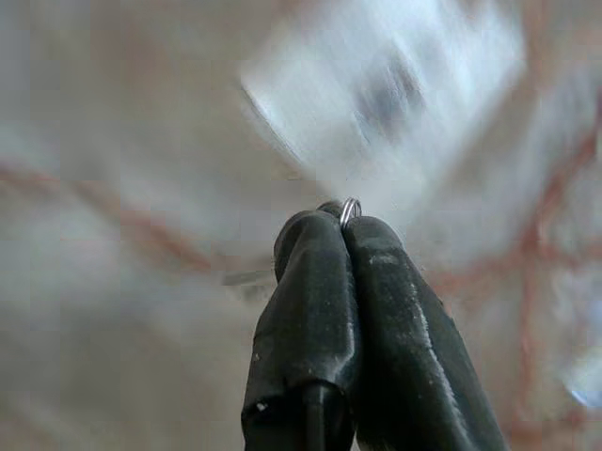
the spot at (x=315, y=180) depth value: 15.8 cm
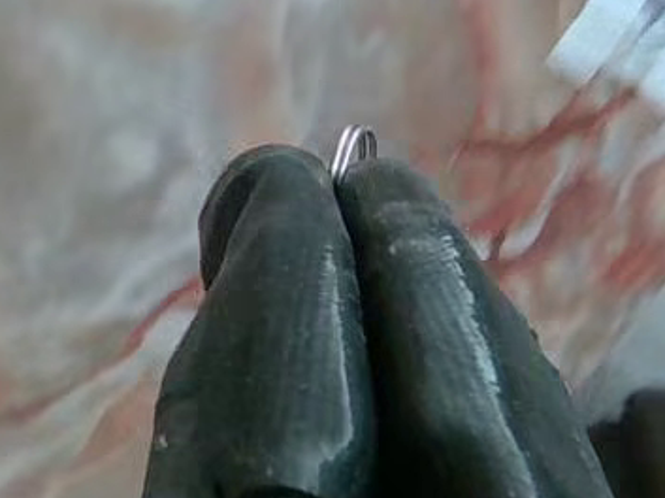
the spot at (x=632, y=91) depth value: 44.7 cm
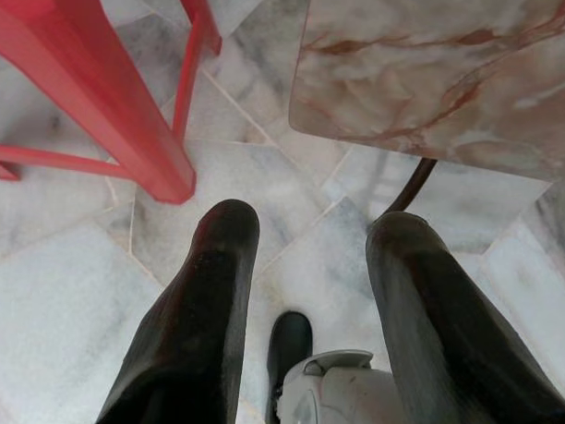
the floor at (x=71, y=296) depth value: 62.0 cm
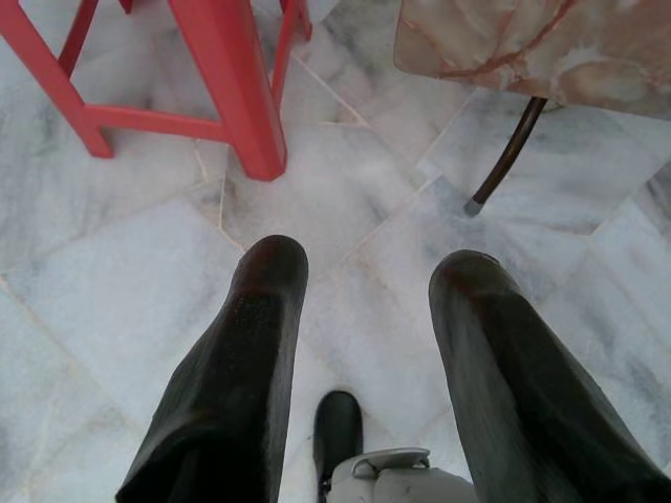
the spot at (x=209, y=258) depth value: 68.7 cm
